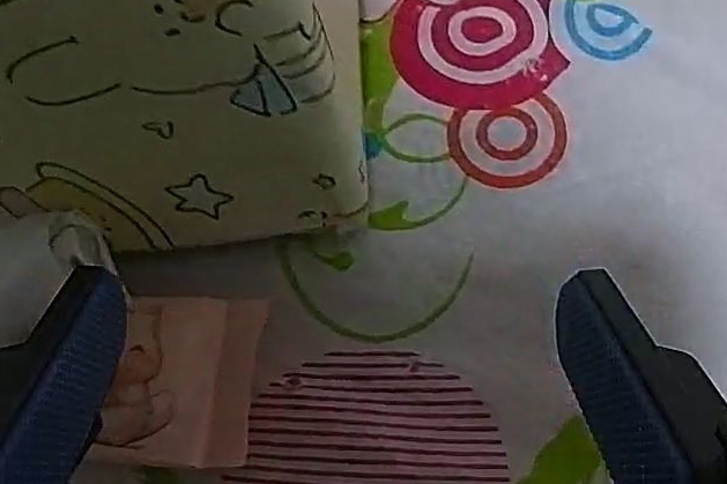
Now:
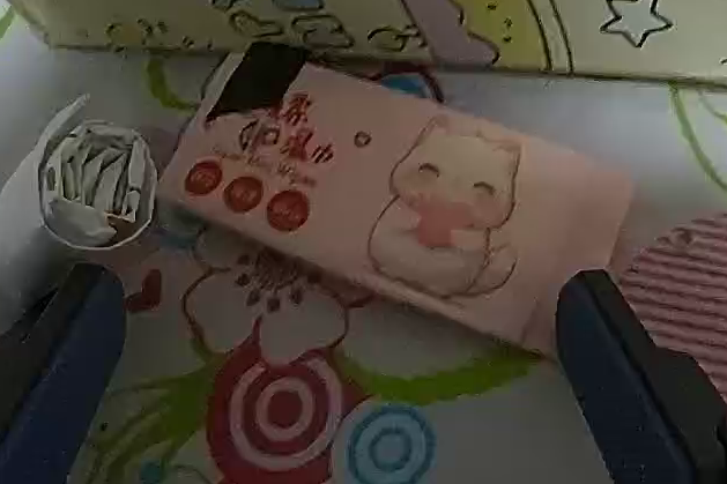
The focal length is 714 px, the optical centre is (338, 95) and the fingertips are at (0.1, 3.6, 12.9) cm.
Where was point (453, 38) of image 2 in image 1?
[70, 237]
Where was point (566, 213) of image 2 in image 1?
[207, 355]
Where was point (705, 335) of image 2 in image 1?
[320, 465]
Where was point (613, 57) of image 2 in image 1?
[201, 229]
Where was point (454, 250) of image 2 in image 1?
[122, 405]
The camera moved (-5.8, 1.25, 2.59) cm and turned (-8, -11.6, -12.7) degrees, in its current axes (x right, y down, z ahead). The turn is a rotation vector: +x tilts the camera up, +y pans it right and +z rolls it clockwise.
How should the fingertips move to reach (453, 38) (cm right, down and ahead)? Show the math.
Same point in image 1: (70, 237)
Lens distortion: too large to triangulate
Depth ≈ 14.7 cm
Right of the camera = (x - centre x) × depth / focal length = (453 - 338) × 14.7 / 714 = 2.4 cm
Down from the camera = (y - centre y) × depth / focal length = (38 - 95) × 14.7 / 714 = -1.2 cm
Offset = (right, down, depth) - fingertips = (2.4, -1.2, 14.7) - (0.1, 3.6, 12.9) = (2.3, -4.8, 1.8) cm
If I closed now, would that point be between the fingertips? no
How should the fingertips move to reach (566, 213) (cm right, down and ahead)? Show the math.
Same point in image 1: (207, 355)
Lens distortion: too large to triangulate
Depth ≈ 12.7 cm
Right of the camera ≈ 4.3 cm
Down from the camera ≈ 2.2 cm
Offset = (right, down, depth) - fingertips = (4.3, 2.2, 12.7) - (0.1, 3.6, 12.9) = (4.2, -1.4, -0.2) cm
If I closed now, would that point be between the fingertips? maybe
